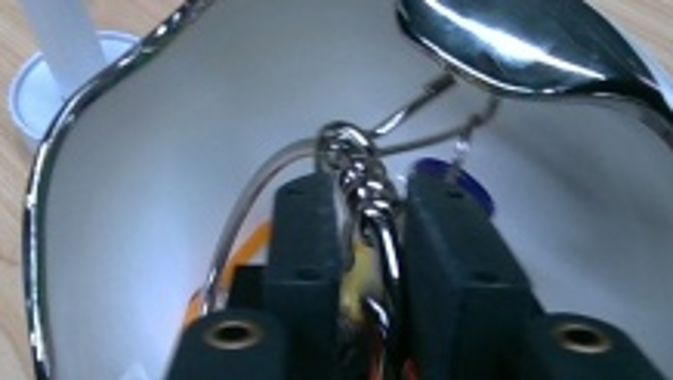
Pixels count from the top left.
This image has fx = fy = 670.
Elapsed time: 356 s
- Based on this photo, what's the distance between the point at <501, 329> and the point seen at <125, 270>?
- 10.4 centimeters
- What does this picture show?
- A dark two-fingered gripper is holding a twisted, shiny metal object over a pale surface with a shiny metal rim.
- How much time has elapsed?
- 356 seconds
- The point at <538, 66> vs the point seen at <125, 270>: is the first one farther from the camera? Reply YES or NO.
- NO
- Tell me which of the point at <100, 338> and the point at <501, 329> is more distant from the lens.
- The point at <100, 338>
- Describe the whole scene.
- Two dark gripper fingers reach in from the bottom and close around a twisted metal piece, with thin metal wire or rods around it. Behind them is a pale surface edged by a shiny metal rim, with a rounded shiny metal object at the upper right and bits of orange and dark blue near the fingers. Light wood-look surface shows at the left, along with a whitish translucent item at the upper left.
